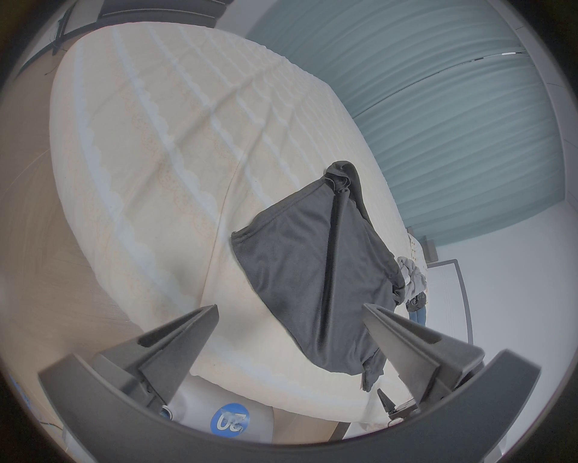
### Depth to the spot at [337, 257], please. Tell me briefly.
It's 243 mm away.

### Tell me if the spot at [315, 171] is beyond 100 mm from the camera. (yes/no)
yes

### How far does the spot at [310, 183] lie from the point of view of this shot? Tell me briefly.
268 mm or so.

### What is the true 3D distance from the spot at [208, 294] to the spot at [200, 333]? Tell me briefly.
I'd say 54 mm.

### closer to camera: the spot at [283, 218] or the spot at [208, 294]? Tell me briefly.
Going with the spot at [208, 294].

